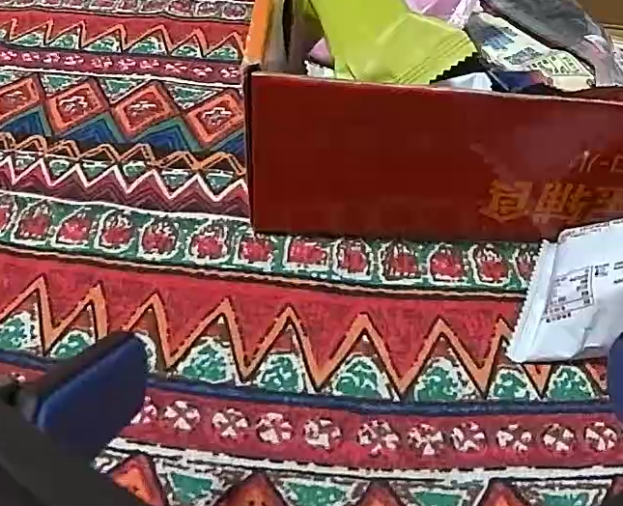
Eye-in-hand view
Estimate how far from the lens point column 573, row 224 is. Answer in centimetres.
Maybe 27.8cm.
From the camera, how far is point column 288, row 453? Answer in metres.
The depth is 0.213m.
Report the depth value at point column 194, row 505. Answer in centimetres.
Close to 19.8cm.
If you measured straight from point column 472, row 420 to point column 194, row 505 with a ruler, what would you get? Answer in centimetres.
Close to 9.1cm.
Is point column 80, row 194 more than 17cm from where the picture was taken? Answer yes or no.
yes
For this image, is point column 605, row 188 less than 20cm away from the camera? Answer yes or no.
no
